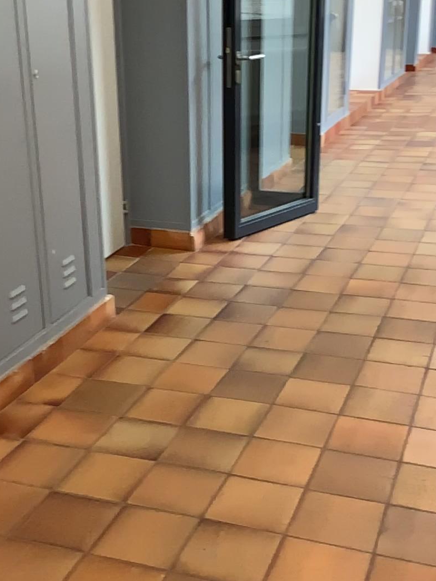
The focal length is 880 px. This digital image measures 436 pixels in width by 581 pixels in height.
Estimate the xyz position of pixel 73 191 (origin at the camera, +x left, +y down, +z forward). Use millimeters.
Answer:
(601, -412, 3669)

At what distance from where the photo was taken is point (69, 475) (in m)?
2.81

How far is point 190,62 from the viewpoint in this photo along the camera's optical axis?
4885mm

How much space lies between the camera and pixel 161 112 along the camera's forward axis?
4.93 meters

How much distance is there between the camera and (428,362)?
3598mm

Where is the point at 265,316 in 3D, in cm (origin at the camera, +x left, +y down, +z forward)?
(-22, 12, 408)

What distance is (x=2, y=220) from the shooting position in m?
3.20

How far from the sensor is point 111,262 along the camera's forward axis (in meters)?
4.83

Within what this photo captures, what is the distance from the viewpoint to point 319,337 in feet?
12.6

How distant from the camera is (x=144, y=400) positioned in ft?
10.8

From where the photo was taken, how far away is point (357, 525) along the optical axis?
254cm

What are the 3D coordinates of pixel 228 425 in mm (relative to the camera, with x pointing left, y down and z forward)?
(-35, 473, 3107)

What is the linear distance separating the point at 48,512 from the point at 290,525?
716 millimetres
